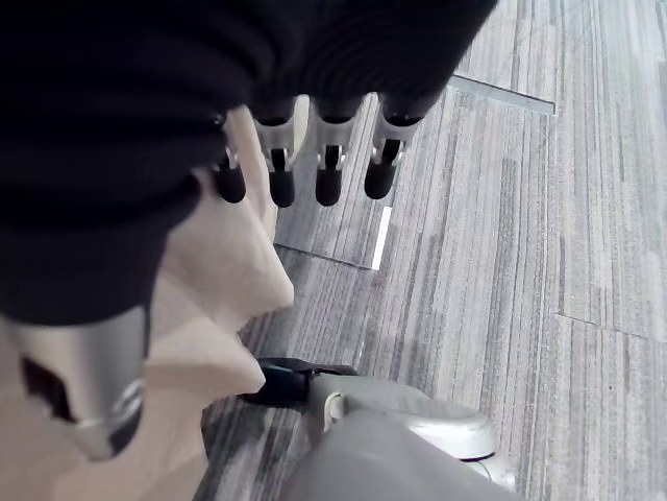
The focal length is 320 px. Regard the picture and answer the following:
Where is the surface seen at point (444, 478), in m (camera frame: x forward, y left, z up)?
(0.113, -0.041, -0.072)

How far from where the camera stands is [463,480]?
111mm

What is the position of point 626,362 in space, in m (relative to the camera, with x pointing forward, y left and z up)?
(0.590, -0.546, -0.170)

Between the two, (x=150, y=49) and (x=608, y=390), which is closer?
(x=150, y=49)

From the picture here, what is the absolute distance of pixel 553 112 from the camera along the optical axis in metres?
0.696

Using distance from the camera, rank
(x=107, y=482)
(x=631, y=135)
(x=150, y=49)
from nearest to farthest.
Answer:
1. (x=150, y=49)
2. (x=107, y=482)
3. (x=631, y=135)

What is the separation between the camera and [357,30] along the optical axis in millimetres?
64

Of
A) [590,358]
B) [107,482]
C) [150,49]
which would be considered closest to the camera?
[150,49]

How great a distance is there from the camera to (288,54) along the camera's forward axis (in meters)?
0.063

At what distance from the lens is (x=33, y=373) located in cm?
7.2

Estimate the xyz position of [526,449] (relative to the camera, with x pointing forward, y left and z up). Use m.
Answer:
(0.545, -0.334, -0.300)

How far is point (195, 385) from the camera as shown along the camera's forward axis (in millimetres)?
209

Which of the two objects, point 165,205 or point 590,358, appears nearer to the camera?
point 165,205

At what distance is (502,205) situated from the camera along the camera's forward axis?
63.2 centimetres

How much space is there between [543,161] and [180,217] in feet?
2.586

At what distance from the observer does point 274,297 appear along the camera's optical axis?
0.881 ft

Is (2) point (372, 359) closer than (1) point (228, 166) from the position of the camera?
No

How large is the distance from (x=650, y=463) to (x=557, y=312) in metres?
0.309

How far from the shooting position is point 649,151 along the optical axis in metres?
0.699

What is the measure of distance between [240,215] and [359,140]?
49.0 cm

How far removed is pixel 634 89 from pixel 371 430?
3.338 feet

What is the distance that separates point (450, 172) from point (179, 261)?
589 mm

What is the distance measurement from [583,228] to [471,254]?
9.62 inches
